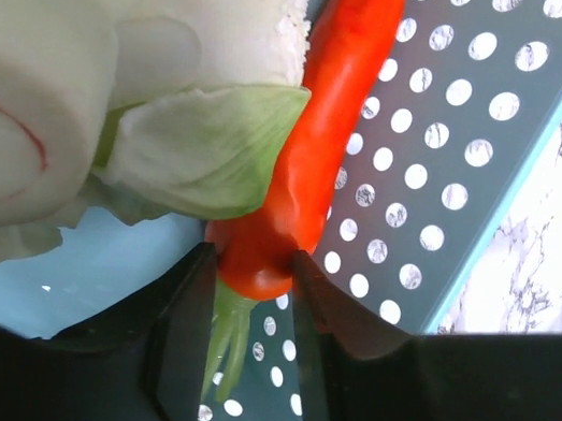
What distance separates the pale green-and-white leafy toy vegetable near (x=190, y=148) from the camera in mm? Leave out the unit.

72

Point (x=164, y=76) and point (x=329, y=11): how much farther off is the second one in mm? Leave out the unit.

78

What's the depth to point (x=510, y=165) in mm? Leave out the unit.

125

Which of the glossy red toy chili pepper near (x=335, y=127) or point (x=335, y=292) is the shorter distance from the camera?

point (x=335, y=292)

